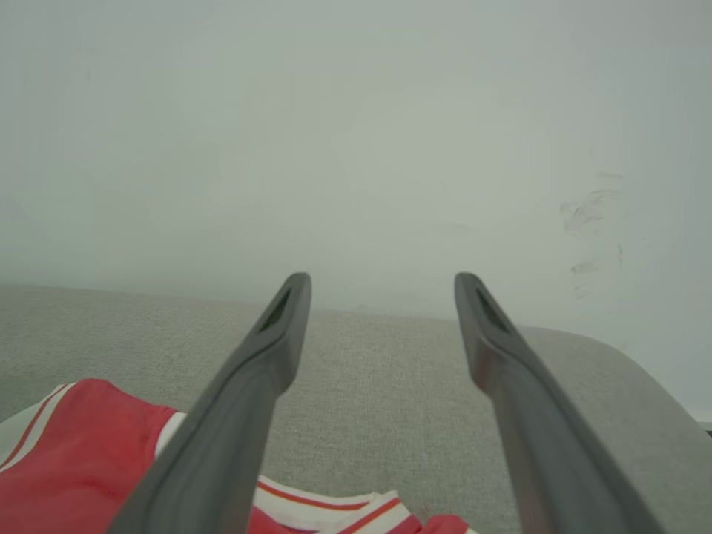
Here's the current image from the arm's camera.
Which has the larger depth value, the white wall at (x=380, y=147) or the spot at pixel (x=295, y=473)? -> It's the white wall at (x=380, y=147).
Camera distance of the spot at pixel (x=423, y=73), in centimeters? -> Close to 47.2 cm.
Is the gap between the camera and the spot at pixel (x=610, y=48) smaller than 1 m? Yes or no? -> Yes.
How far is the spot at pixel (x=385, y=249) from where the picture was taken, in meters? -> The depth is 0.573 m.
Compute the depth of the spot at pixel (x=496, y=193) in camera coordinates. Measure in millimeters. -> The spot at pixel (x=496, y=193) sits about 521 mm away.
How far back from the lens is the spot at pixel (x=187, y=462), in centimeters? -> About 6.0 cm from the camera.
